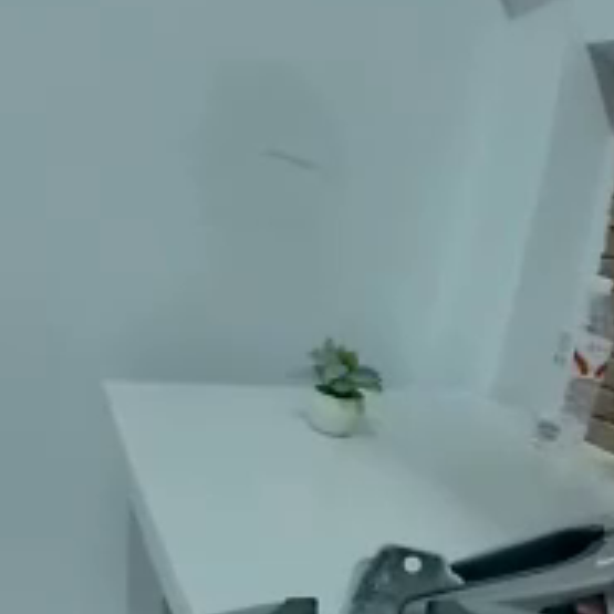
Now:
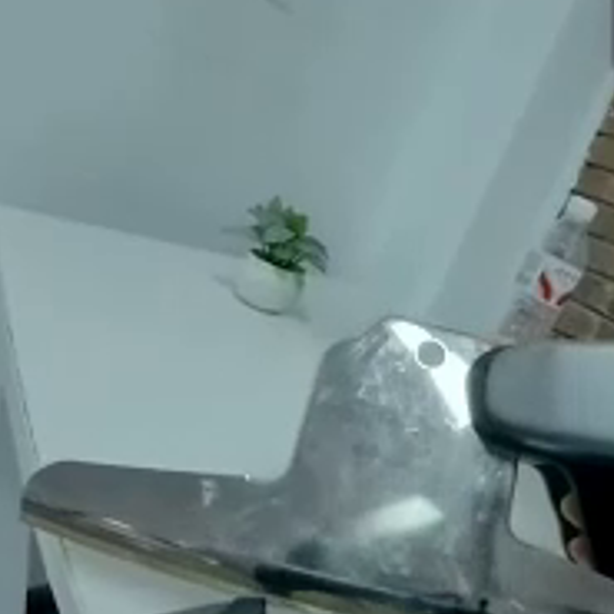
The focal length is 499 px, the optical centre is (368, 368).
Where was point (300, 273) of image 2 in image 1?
[359, 399]
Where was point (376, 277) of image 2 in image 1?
[433, 380]
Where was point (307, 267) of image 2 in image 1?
[364, 392]
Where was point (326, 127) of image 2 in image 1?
[365, 257]
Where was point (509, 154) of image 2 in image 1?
[533, 241]
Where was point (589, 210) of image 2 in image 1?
[608, 283]
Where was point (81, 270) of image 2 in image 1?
[182, 428]
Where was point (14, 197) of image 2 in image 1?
[116, 367]
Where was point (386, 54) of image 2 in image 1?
[404, 181]
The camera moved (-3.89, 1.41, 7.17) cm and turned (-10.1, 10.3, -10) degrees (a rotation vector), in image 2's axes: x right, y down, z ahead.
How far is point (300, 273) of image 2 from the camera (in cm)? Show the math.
Same point in image 1: (359, 399)
Lens distortion: small
Without the rotation = (359, 399) rotated by (10.1, -10.3, 10) degrees = (270, 301)
Shift in x = 270 − 300 = -30 px
Pixels from centre = 270 − 368 = -98 px
Depth = (focal length × move right − pixels from centre × move ahead) ÷ shift = (499 × (-3.89) − (-98) × 7.17) ÷ (-30) = (-1941.11 − (-702.66)) ÷ (-30) = -1238.45 ÷ (-30) = 41.3 cm
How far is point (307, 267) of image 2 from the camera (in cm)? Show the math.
Same point in image 1: (364, 392)
Lens distortion: small
Without the rotation = (364, 392) rotated by (10.1, -10.3, 10) degrees = (277, 294)
Shift in x = 277 − 307 = -30 px
Pixels from centre = 277 − 368 = -91 px
Depth = (focal length × move right − pixels from centre × move ahead) ÷ shift = (499 × (-3.89) − (-91) × 7.17) ÷ (-30) = (-1941.11 − (-652.47)) ÷ (-30) = -1288.64 ÷ (-30) = 43.0 cm
